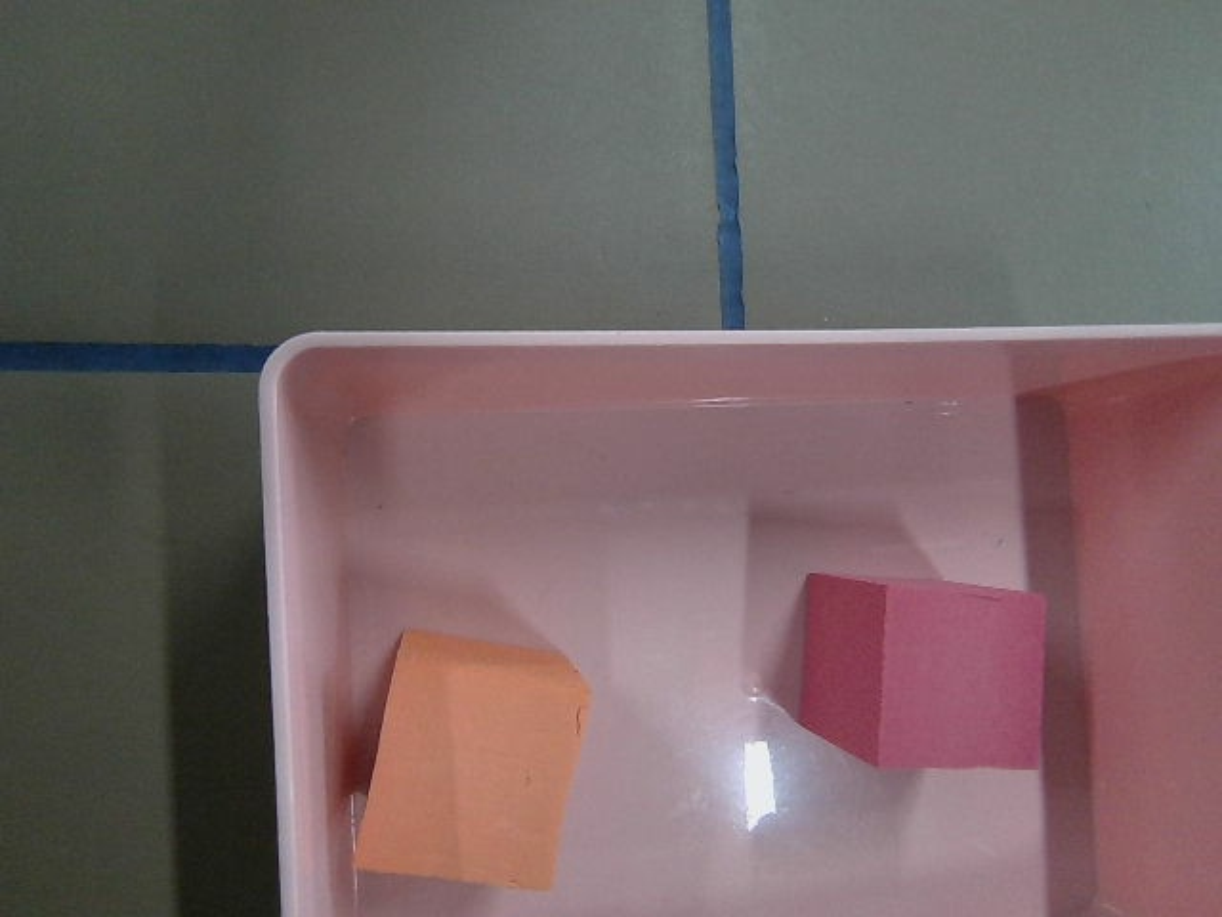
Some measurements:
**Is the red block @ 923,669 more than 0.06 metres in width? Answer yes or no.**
yes

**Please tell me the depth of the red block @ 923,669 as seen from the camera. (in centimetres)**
That's 30 centimetres.

